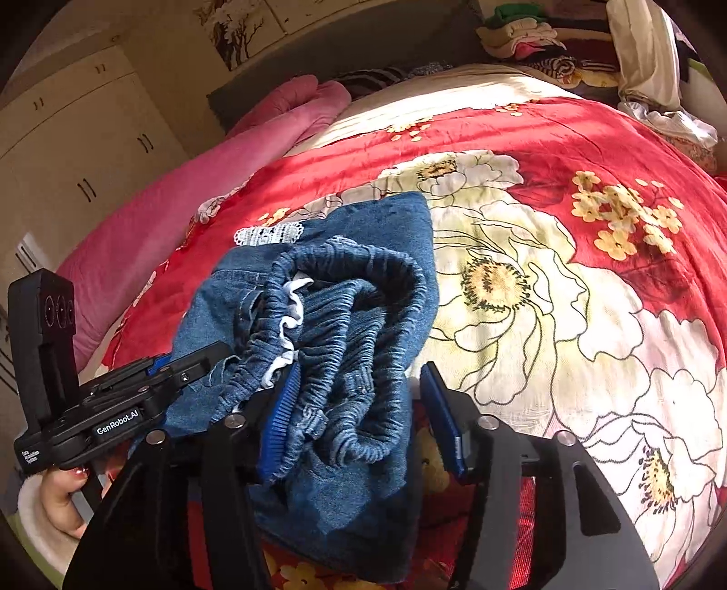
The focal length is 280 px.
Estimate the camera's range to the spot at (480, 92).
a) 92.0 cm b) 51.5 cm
b)
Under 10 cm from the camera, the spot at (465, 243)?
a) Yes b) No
b)
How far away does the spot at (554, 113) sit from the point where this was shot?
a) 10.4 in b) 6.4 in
a)
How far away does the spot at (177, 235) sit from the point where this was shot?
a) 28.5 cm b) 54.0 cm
b)
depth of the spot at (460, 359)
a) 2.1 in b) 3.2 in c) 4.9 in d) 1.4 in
c)
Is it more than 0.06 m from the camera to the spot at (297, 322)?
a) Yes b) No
a)
